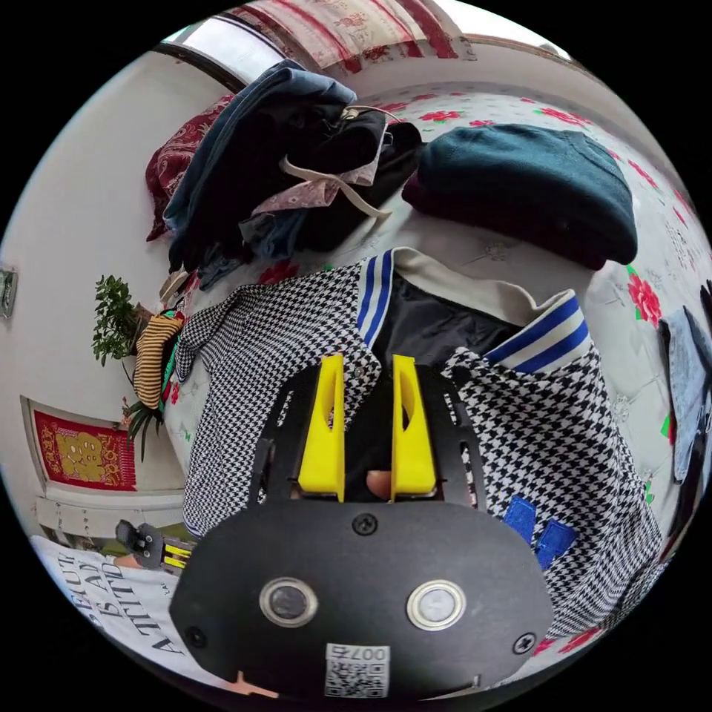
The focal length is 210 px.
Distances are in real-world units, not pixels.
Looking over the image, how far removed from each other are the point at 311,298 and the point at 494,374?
0.23 metres

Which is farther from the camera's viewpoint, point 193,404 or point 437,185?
point 193,404

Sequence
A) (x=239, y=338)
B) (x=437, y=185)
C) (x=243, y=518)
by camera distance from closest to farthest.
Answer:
(x=243, y=518) < (x=437, y=185) < (x=239, y=338)

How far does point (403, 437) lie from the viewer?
73 millimetres

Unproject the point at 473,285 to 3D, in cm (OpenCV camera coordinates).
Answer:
(12.4, -8.6, 19.6)

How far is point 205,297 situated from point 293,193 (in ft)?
1.82

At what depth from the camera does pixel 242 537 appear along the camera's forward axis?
0.126 feet

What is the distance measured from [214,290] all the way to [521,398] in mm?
752

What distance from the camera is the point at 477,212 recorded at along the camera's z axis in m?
0.19

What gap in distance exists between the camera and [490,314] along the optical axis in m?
0.18

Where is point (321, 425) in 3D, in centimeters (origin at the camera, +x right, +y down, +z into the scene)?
(-1.5, 2.4, 7.9)

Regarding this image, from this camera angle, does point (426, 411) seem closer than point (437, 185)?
Yes

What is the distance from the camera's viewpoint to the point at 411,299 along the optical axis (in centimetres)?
21.7

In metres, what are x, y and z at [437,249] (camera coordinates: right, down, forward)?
(0.102, -0.150, 0.237)

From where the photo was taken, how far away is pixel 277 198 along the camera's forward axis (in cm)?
22.1

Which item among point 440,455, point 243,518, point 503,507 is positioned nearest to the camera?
point 243,518

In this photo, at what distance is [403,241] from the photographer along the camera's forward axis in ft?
0.86

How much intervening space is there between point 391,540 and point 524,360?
0.15m

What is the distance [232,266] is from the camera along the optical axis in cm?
49.0

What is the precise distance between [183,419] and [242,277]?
0.43m

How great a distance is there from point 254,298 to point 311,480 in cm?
40.0

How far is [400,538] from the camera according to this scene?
40 millimetres
